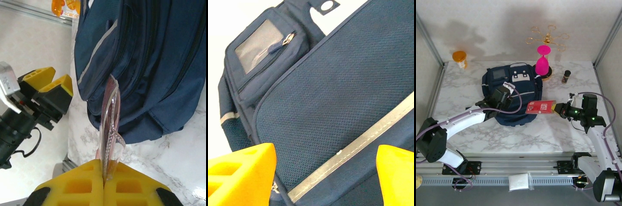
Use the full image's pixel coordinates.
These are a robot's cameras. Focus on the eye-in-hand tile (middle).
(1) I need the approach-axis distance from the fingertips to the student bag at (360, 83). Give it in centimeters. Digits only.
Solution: 5.8
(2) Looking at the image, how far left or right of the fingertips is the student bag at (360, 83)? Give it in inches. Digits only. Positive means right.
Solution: 1.0
